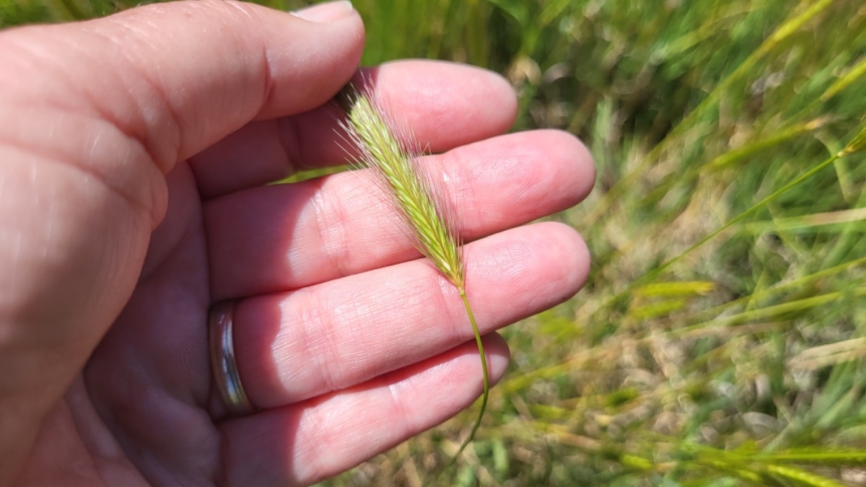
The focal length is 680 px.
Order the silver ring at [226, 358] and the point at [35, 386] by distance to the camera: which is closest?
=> the point at [35, 386]
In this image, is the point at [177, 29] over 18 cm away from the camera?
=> no
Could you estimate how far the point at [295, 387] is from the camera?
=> approx. 13 cm
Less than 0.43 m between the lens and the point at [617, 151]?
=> yes
